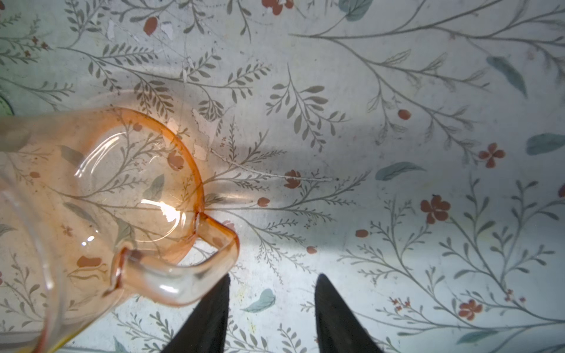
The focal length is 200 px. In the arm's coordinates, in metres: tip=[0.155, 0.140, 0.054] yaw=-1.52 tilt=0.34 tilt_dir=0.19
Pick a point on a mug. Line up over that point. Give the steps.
Mug: at (103, 217)
Spot straight below the gripper: (274, 238)
Offset right in the image ≈ -0.123 m
Offset up in the image ≈ 0.014 m
Image right, in the arm's axes = (cos(yaw), sin(yaw)) = (cos(-1.52), sin(-1.52)) = (0.051, -0.999)
Image up, in the arm's axes = (-sin(yaw), cos(yaw)) = (0.999, 0.051)
Move = offset right × image right + offset up × image up = -0.123 × (0.051, -0.999) + 0.014 × (0.999, 0.051) = (0.008, 0.124) m
Target = tip + move = (0.155, 0.140) + (0.008, 0.124) = (0.163, 0.264) m
Length of the move = √(0.008² + 0.124²) = 0.124 m
Lined up already (within 0.02 m)? 0.124 ≥ 0.02, so no
